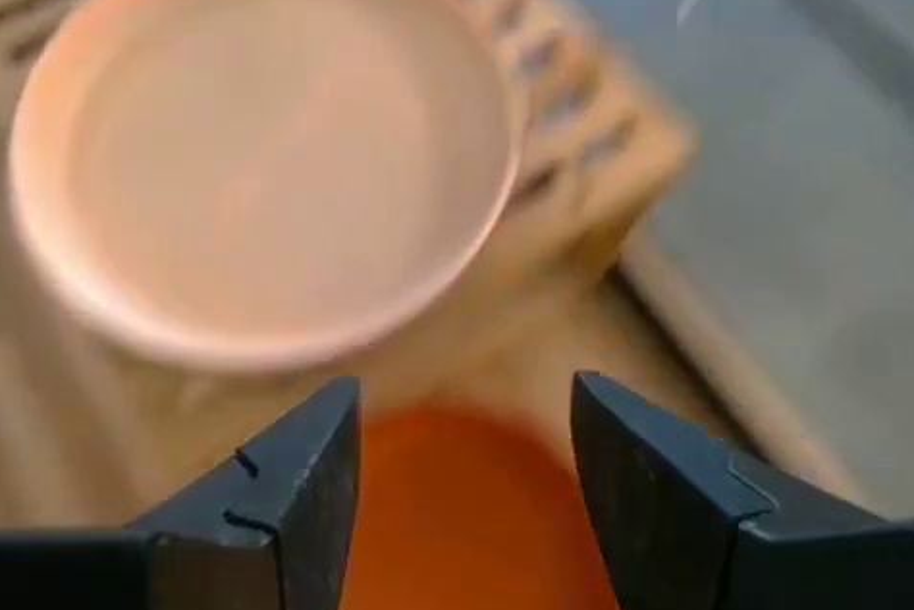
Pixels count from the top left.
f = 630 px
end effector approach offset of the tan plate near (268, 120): 6 in
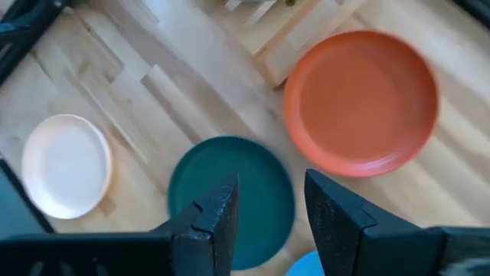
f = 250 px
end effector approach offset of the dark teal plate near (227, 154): 10 in
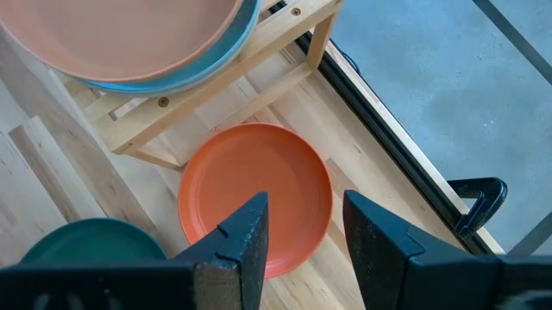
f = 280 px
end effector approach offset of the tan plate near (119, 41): 5 in
